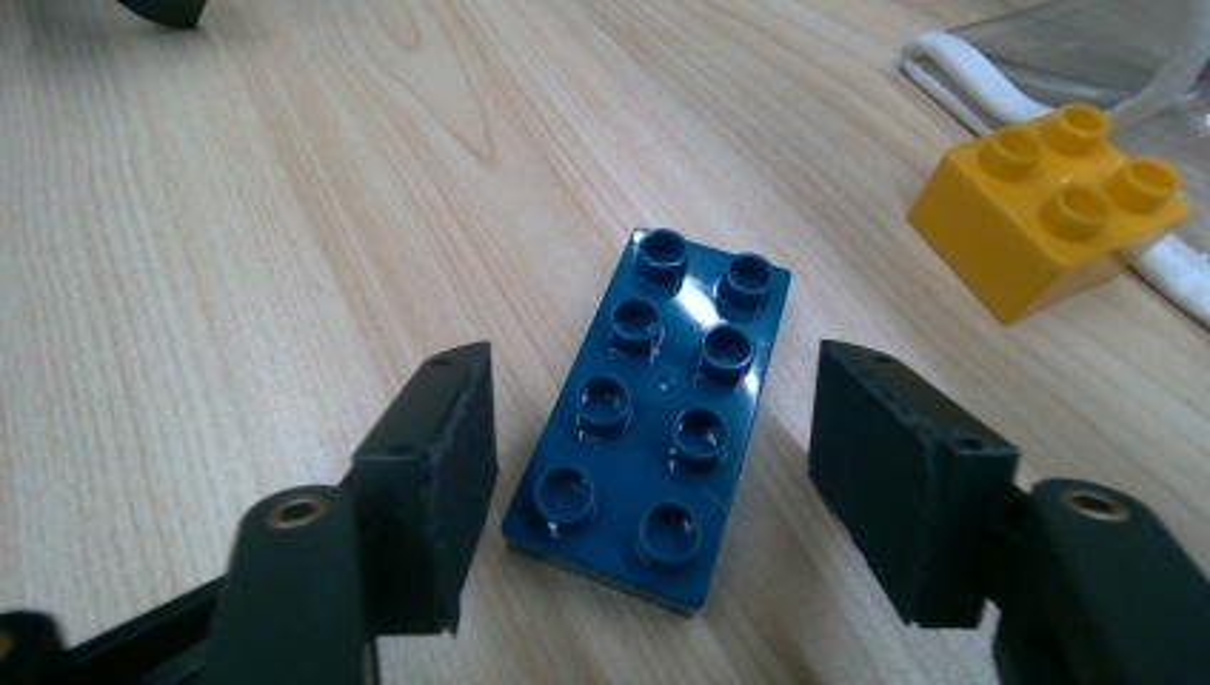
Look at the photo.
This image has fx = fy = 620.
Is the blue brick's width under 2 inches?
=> yep
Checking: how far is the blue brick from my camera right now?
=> roughly 3.7 inches
